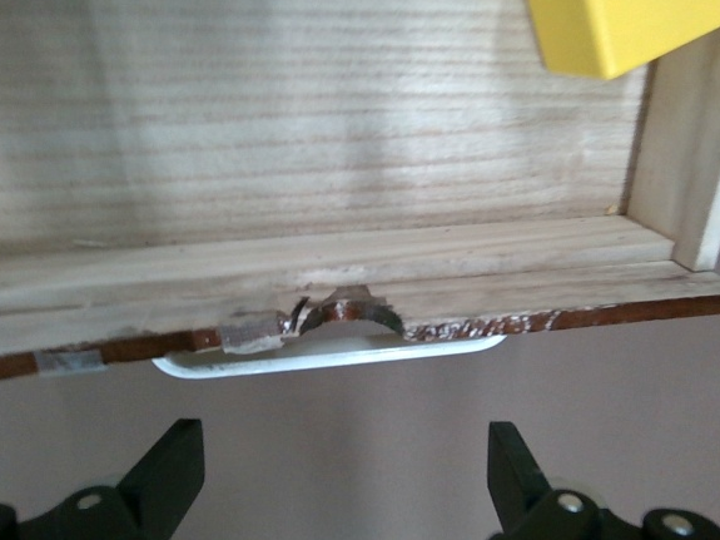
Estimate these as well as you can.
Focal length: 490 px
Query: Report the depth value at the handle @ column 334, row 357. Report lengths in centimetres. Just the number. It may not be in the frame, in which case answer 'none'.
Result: 22.1
